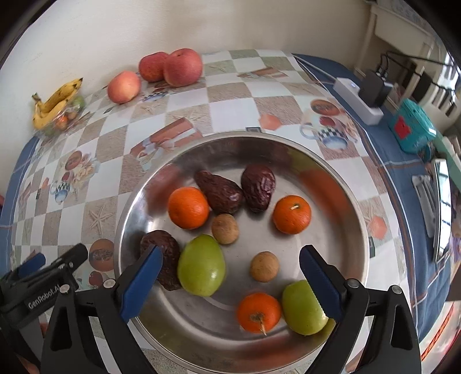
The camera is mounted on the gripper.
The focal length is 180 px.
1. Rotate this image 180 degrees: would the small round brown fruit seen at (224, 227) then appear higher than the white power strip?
yes
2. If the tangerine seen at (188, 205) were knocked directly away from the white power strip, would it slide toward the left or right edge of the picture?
left
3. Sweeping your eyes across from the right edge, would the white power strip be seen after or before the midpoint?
before
